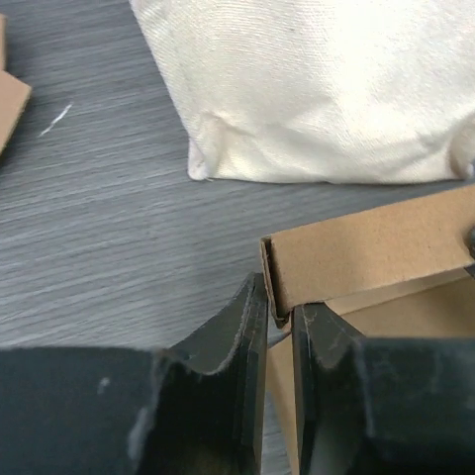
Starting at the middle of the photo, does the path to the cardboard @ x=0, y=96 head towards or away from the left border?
towards
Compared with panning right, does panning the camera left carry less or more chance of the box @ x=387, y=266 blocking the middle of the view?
less
